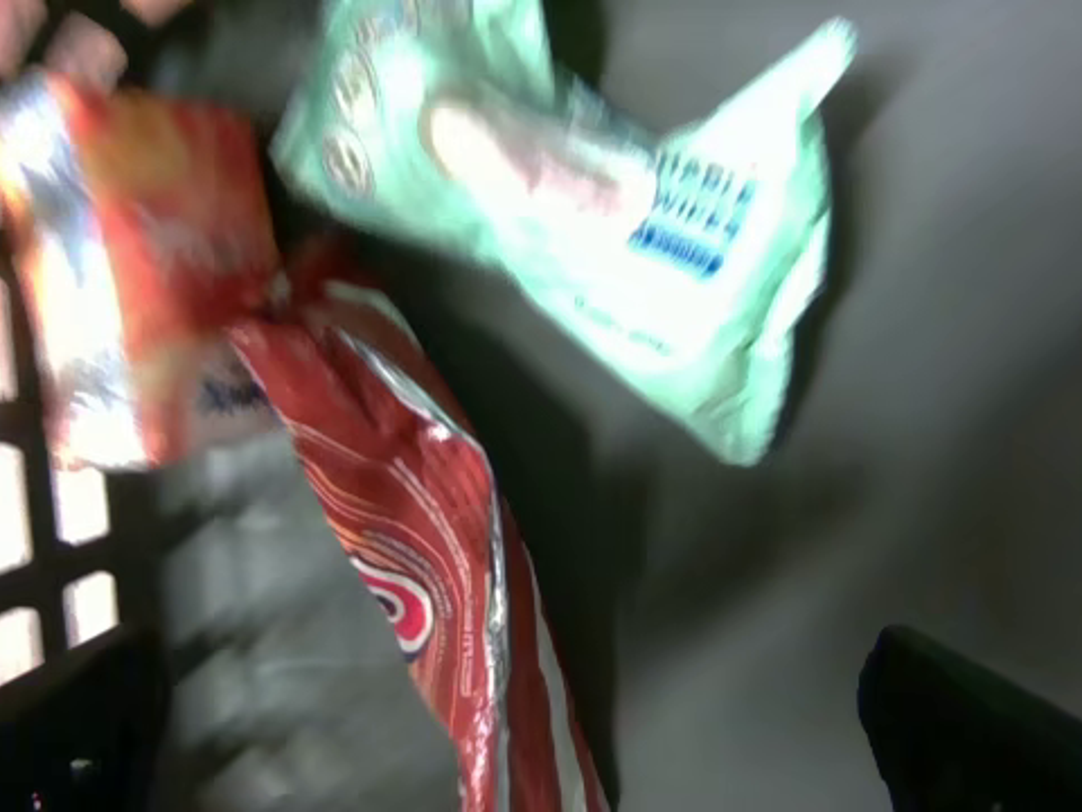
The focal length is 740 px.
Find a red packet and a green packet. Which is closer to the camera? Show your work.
Red packet: at (413, 542), depth: about 15.7 cm
Green packet: at (596, 204), depth: about 13.6 cm
Compare the depths: 13.6 < 15.7
Closer: green packet
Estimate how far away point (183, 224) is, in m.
0.144
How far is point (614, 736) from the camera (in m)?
0.189
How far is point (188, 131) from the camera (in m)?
0.149
